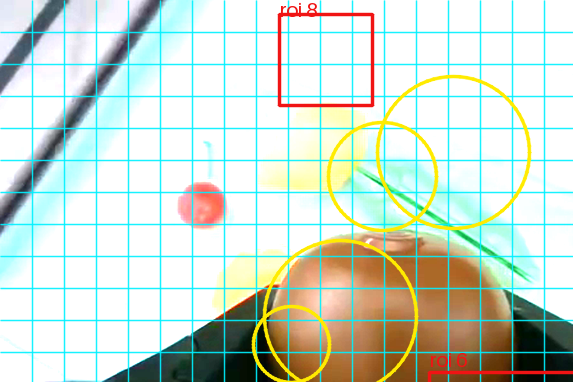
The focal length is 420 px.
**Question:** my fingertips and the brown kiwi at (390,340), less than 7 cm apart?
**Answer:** yes

